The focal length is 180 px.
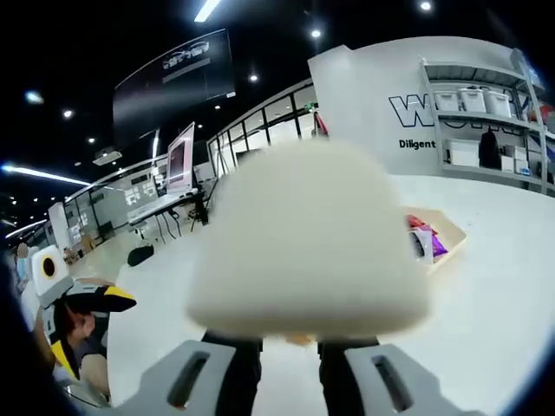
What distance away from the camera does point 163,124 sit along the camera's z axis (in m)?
0.497

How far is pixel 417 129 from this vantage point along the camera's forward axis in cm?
171.7

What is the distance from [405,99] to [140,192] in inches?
274.83

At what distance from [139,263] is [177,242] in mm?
146

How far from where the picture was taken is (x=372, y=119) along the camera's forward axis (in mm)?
1966

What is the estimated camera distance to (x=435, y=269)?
0.182m

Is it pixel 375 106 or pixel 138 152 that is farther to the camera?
pixel 138 152

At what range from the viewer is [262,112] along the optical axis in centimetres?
393.4

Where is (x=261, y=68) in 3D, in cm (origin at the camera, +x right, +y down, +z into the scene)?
(-48.5, -275.0, 247.9)

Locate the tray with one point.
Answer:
[453,236]

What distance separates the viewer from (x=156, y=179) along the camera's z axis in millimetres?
4845

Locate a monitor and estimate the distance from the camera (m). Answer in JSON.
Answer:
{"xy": [184, 160], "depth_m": 0.560}

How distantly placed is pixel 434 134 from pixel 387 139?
2.328 feet

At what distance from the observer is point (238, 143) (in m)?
5.010

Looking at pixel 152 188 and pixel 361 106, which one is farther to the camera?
pixel 152 188

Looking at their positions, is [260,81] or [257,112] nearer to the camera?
[260,81]

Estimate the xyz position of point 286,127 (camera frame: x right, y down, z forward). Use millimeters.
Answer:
(-29, -1998, 3651)

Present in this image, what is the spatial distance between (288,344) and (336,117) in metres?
2.686

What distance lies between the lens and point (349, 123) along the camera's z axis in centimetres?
215.1
